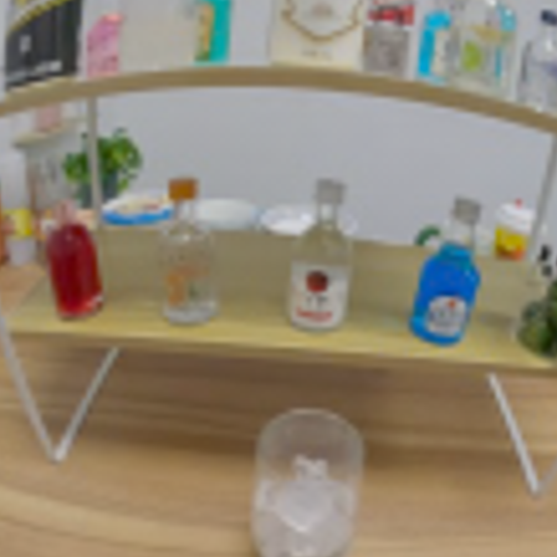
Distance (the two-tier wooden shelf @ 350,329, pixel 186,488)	205 mm
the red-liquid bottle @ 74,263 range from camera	287 mm
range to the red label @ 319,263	274 mm
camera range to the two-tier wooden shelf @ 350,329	304 mm
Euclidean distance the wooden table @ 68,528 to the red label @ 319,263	301 mm
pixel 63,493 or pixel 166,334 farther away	pixel 63,493
